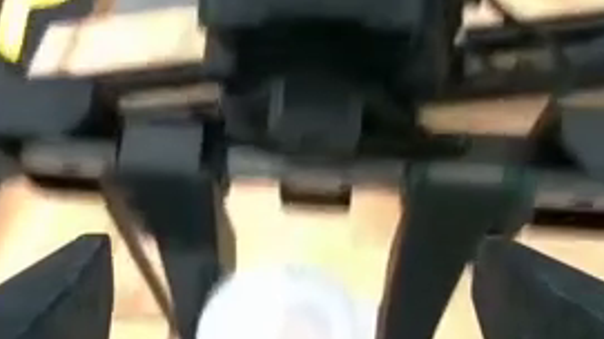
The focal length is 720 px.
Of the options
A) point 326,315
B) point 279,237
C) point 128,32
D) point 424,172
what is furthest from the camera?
point 128,32

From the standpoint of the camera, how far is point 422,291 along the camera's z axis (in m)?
0.172

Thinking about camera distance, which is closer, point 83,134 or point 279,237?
point 83,134

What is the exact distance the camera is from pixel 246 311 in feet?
0.433

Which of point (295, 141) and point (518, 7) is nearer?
point (295, 141)

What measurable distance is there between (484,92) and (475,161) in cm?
38.4

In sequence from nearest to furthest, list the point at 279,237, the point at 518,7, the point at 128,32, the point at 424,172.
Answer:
the point at 424,172, the point at 279,237, the point at 518,7, the point at 128,32

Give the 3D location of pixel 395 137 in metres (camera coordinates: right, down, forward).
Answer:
(0.023, -0.008, 0.188)

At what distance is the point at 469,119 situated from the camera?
548 millimetres

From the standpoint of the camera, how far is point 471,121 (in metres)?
0.546

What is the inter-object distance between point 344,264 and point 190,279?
0.312 meters

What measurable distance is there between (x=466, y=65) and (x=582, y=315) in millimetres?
498

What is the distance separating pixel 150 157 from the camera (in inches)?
6.77

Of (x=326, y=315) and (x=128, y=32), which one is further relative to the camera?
(x=128, y=32)

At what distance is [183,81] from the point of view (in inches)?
24.15

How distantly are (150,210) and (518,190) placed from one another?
0.086 meters

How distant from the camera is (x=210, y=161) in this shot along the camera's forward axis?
0.581 feet

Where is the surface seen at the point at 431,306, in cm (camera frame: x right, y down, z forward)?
(2.9, 3.1, 17.1)

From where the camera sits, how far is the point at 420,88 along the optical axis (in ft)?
0.590

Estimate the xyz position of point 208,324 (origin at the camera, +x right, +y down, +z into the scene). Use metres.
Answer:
(-0.017, 0.028, 0.132)

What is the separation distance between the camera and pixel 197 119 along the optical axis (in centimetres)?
18.1

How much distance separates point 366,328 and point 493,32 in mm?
480
